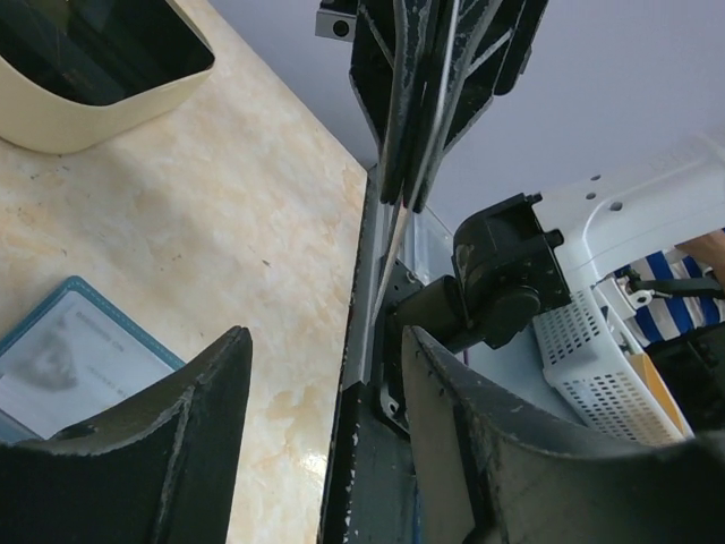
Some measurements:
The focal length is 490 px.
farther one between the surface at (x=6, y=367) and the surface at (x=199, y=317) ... the surface at (x=199, y=317)
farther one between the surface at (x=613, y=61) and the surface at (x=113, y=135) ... the surface at (x=613, y=61)
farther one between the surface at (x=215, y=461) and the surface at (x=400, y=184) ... the surface at (x=400, y=184)
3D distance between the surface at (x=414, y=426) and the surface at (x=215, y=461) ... 4.9 centimeters
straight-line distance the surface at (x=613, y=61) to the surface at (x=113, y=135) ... 56.0 centimeters
